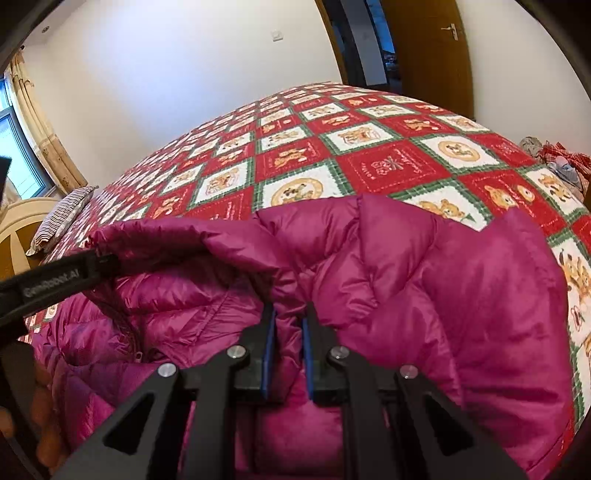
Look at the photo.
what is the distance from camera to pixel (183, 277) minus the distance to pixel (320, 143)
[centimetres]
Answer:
roughly -14.5 cm
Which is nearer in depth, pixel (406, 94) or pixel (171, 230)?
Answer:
pixel (171, 230)
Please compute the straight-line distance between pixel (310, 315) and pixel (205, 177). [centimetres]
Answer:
roughly 30.4 cm
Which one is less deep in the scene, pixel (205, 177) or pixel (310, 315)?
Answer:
pixel (310, 315)
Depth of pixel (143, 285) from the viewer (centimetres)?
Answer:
roughly 14.2 cm
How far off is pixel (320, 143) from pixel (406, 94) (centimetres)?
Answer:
roughly 245.7 cm
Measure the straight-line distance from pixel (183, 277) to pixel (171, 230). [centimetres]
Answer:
roughly 3.3 cm
